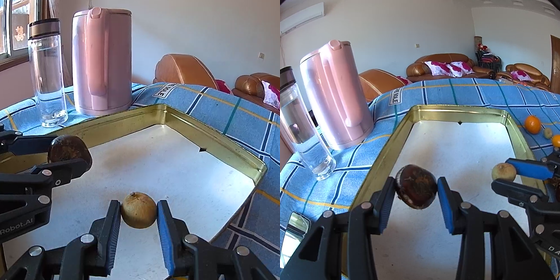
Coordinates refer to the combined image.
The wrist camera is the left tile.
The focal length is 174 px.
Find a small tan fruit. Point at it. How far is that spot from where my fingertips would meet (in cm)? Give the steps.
Where the fingertips would meet: at (138, 208), depth ~ 12.9 cm
Small tan fruit: at (138, 210), depth ~ 10.8 cm
Forward = object depth - fingertip depth = 10.8 - 12.9 = -2.1 cm
Right of the fingertips ~ 0.0 cm
Down from the fingertips ~ -0.5 cm
Total distance = sqrt(forward**2 + right**2 + down**2) = sqrt((-2.1)**2 + 0.0**2 + (-0.5)**2) = 2.2 cm
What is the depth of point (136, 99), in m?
0.393
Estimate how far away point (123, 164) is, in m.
0.219
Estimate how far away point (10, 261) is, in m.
0.108
